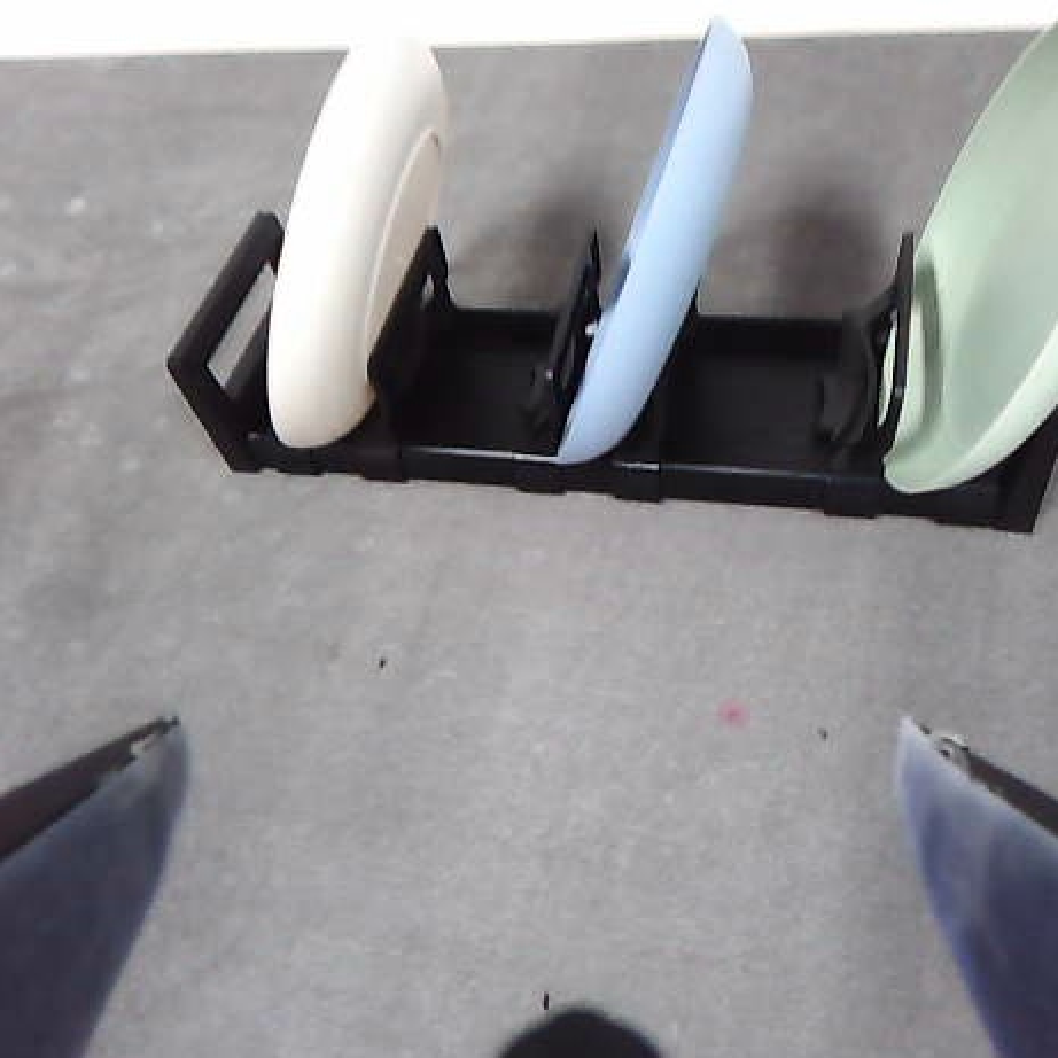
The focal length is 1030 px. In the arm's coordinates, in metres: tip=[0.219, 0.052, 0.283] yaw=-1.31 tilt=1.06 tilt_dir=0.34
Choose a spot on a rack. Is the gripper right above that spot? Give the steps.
Rack: pixel (646, 483)
Spot straight below the gripper: below the picture
Offset right in the picture ≈ 0.007 m
Offset up in the picture ≈ 0.269 m
Picture right, in the arm's axes = (cos(yaw), sin(yaw)) = (cos(-1.31), sin(-1.31)) = (0.258, -0.966)
Picture up, in the arm's axes = (-sin(yaw), cos(yaw)) = (0.966, 0.258)
Move = offset right × picture right + offset up × picture up = 0.007 × (0.258, -0.966) + 0.269 × (0.966, 0.258) = (0.262, 0.063) m
Target = tip + move = (0.219, 0.052) + (0.262, 0.063) = (0.481, 0.115) m
Length of the move = √(0.262² + 0.063²) = 0.269 m
Lined up (within 0.02 m)? 0.269 ≥ 0.02, so no
